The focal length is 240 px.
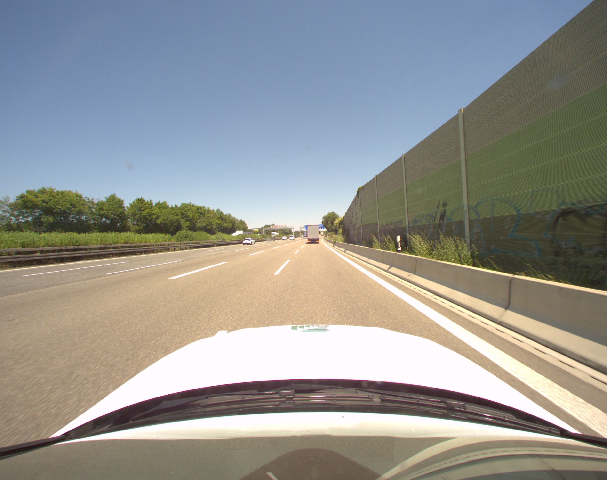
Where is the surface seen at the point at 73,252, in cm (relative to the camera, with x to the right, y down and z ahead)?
(-1727, 96, 1803)

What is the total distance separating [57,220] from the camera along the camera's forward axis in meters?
39.0

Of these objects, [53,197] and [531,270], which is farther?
[53,197]

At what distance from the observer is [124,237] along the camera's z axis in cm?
2259

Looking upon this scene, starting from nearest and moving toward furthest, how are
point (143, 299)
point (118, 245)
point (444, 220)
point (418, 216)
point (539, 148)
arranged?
point (539, 148), point (143, 299), point (444, 220), point (418, 216), point (118, 245)

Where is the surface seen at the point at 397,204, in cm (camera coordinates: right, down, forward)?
(505, -184, 1246)

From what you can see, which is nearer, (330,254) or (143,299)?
(143,299)

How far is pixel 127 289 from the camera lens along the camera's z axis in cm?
766

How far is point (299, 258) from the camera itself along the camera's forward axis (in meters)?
17.0

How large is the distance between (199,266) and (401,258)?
10658mm

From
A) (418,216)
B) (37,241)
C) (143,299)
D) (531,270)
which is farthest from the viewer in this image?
(37,241)

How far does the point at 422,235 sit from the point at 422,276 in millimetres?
2116

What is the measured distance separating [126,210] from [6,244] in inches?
2076

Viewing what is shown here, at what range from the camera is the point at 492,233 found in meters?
6.46

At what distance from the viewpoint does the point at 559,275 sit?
15.6 feet

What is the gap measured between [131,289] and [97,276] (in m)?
4.77

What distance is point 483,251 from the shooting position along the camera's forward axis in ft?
22.6

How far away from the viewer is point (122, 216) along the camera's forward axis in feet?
163

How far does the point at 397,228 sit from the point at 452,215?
4.39 m

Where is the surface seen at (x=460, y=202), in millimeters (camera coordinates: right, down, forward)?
(5234, -1228, 7695)

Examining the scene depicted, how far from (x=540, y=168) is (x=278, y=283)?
287 inches

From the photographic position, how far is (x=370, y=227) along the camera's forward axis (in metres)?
17.1

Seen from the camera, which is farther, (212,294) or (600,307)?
(212,294)
